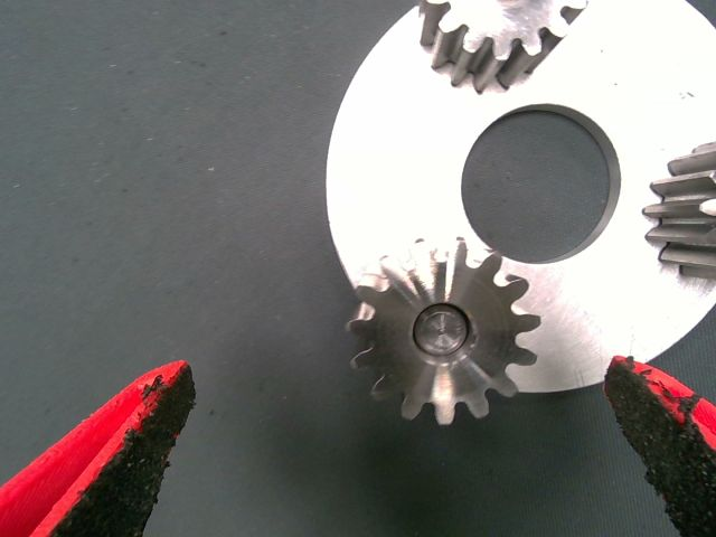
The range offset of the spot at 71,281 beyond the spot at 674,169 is 2.4 cm.
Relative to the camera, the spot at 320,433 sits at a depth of 15.5 cm.
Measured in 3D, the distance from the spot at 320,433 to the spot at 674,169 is 14.6 cm.
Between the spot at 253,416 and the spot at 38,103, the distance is 13.5 cm.
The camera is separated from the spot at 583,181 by 14.2 cm.
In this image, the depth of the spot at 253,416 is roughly 15.6 cm.
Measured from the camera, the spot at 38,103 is 15.0 cm away.
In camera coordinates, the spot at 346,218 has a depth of 14.1 cm.
